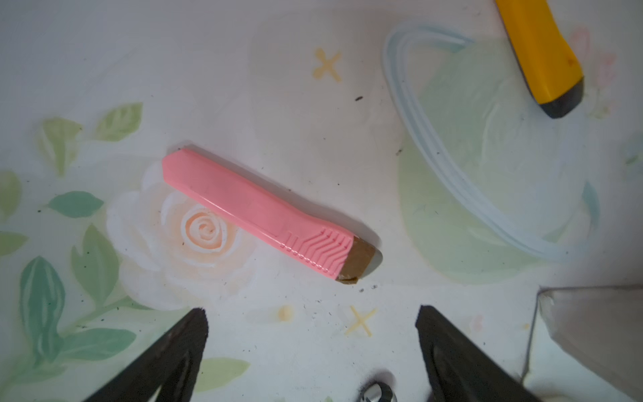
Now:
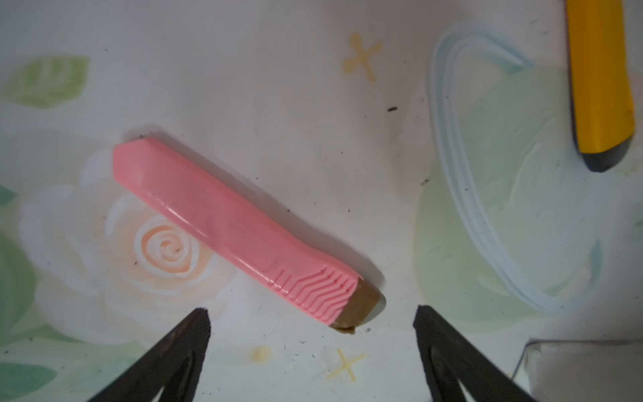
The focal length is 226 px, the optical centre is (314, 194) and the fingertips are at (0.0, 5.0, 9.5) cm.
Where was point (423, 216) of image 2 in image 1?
[403, 181]
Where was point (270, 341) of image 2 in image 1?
[291, 301]
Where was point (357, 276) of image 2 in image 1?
[352, 235]
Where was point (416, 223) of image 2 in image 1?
[398, 188]
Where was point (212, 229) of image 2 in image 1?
[233, 208]
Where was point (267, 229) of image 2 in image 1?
[274, 204]
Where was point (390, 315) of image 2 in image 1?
[391, 271]
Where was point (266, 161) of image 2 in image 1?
[267, 154]
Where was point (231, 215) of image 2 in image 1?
[246, 196]
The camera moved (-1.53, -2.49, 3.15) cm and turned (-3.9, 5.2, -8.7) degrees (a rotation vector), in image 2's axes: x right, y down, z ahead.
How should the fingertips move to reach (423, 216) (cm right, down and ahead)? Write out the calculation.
Same point in image 1: (403, 181)
Lens distortion: small
Without the rotation = (403, 181) rotated by (3.9, -5.2, 8.7) degrees = (382, 178)
Disparity in x = 382 - 423 = -41 px
Pixels from centre = 382 - 314 = 68 px
Depth = (focal length * move right - pixels from centre * move ahead) / disparity = (226 * (-1.53) - 68 * 3.15) / (-41) = (-345.78 - 214.2) / (-41) = -559.98 / (-41) = 13.7 cm
Right of the camera = (x - centre x) * depth / focal length = (423 - 314) * 13.7 / 226 = 6.6 cm
Down from the camera = (y - centre y) * depth / focal length = (216 - 194) * 13.7 / 226 = 1.3 cm
From the fingertips = (right, down, depth) - fingertips = (6.6, 1.3, 13.7) - (0.0, 5.0, 9.5) = (6.6, -3.7, 4.2) cm
Would the fingertips close on that exact spot? no
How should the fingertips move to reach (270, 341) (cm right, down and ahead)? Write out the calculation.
Same point in image 1: (291, 301)
Lens distortion: small
Without the rotation = (291, 301) rotated by (3.9, -5.2, 8.7) degrees = (256, 278)
Disparity in y = 278 - 341 = -63 px
Pixels from centre = 278 - 194 = 84 px
Depth = (focal length * move down - pixels from centre * move ahead) / disparity = (226 * (-2.49) - 84 * 3.15) / (-63) = (-562.74 - 264.6) / (-63) = -827.34 / (-63) = 13.1 cm
Right of the camera ~ -2.6 cm
Down from the camera ~ 8.0 cm
From the fingertips = (right, down, depth) - fingertips = (-2.6, 8.0, 13.1) - (0.0, 5.0, 9.5) = (-2.6, 3.0, 3.6) cm
Would the fingertips close on that exact spot? no
